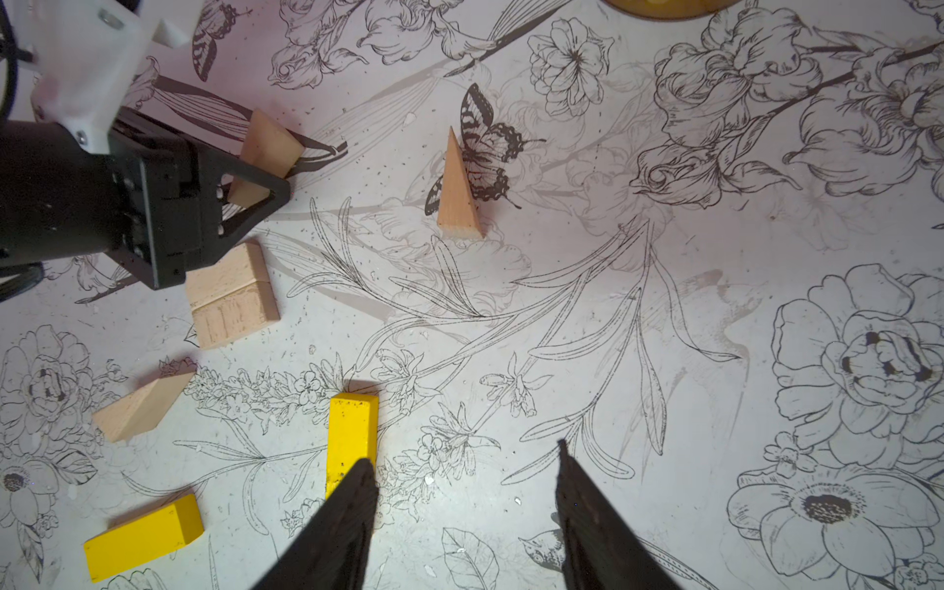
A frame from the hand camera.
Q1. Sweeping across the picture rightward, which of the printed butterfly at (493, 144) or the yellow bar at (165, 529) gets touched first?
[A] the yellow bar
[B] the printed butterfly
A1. A

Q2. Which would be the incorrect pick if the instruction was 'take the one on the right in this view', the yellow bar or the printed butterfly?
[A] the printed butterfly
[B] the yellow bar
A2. B

